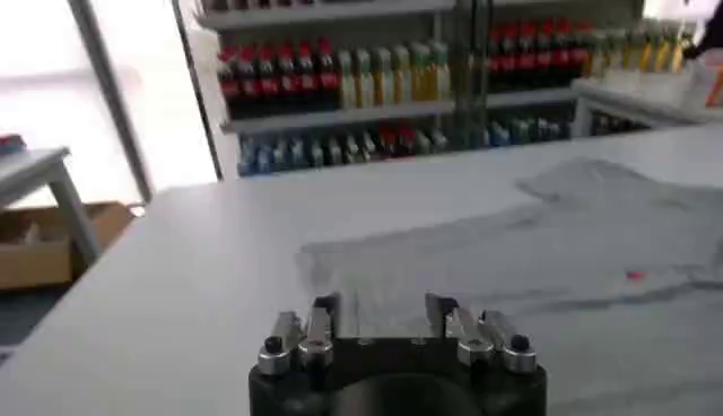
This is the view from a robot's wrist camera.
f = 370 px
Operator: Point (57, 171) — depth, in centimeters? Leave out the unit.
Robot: 100.0
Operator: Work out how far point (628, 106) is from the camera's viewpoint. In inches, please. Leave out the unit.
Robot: 43.5
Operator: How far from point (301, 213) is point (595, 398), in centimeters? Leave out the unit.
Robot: 40.9
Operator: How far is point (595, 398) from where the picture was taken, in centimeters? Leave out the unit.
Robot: 26.4
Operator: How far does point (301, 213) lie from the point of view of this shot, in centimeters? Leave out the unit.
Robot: 55.3
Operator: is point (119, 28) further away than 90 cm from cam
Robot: Yes
